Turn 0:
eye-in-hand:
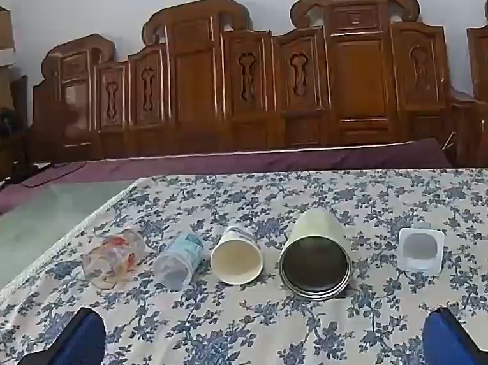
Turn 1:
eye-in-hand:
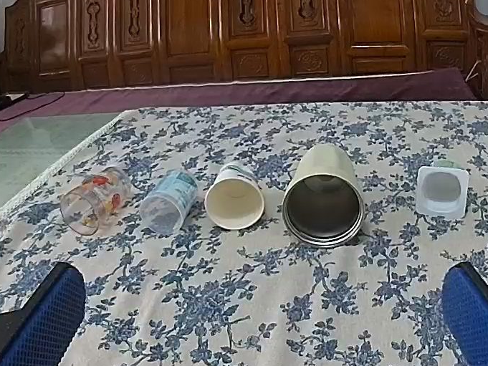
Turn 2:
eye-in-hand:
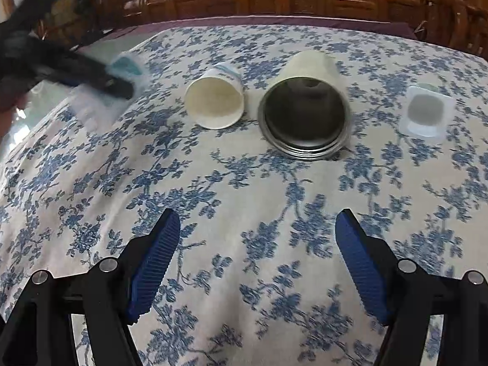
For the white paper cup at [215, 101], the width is eight centimetres.
